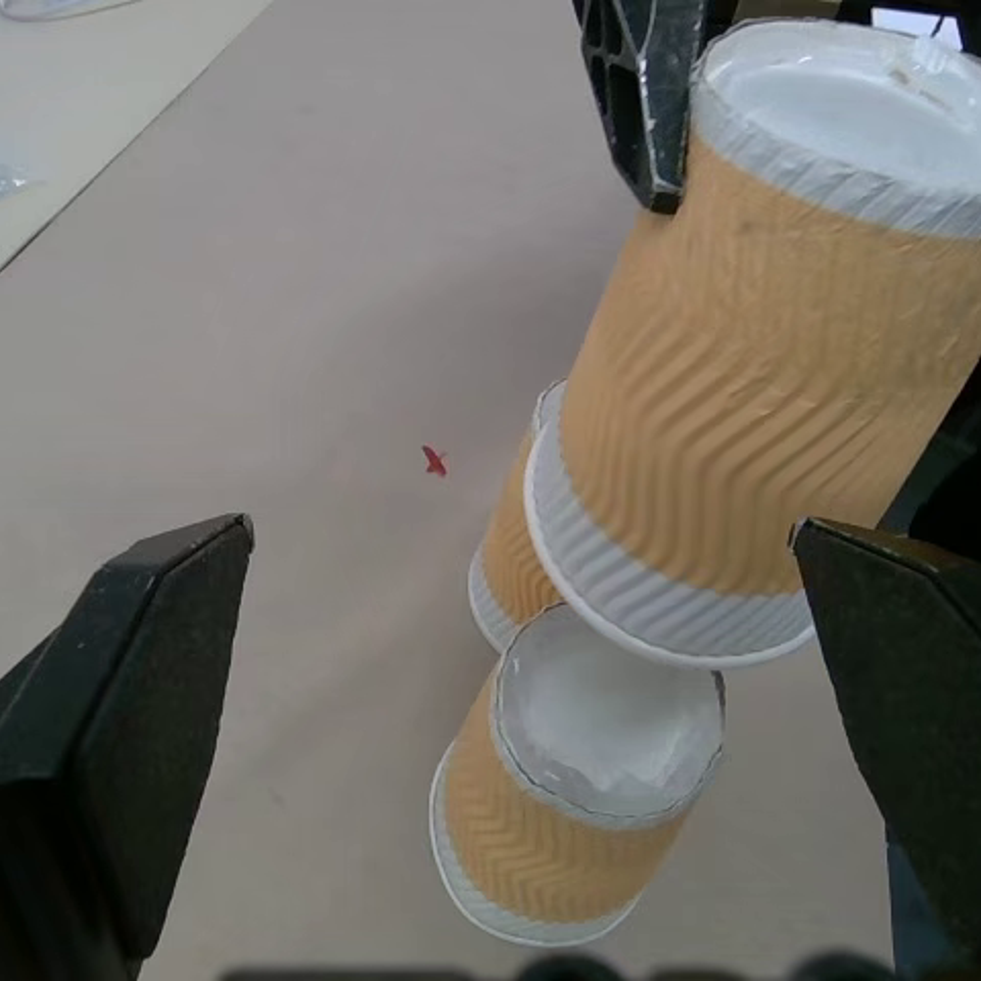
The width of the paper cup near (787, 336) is 5.2 centimeters.
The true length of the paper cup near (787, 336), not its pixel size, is 10.2 centimeters.
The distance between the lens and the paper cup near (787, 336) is 10.3 centimeters.
